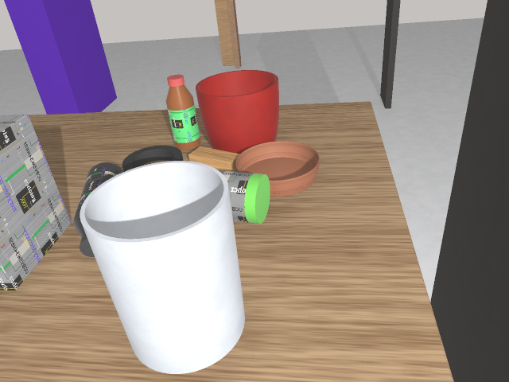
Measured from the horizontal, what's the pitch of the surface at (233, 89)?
88°.
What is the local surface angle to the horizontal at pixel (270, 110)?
87°.
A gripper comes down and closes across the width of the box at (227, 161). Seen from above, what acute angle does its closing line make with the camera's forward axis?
30°.
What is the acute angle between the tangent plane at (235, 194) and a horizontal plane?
51°.
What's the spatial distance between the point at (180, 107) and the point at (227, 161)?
15.2 centimeters.
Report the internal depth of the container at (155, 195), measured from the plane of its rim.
15.9 centimeters.
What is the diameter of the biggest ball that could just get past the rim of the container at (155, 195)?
11.9 centimeters.
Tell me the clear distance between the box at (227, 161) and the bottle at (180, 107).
4.6 centimeters.
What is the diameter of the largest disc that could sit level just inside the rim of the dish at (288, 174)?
13.4 centimeters.
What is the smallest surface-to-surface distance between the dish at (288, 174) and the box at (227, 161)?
1.1 centimeters.
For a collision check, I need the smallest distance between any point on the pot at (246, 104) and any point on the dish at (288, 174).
2.6 centimeters.
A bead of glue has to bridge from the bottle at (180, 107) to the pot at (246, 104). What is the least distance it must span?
1.0 centimeters.
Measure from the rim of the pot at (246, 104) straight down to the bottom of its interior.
11.1 centimeters.
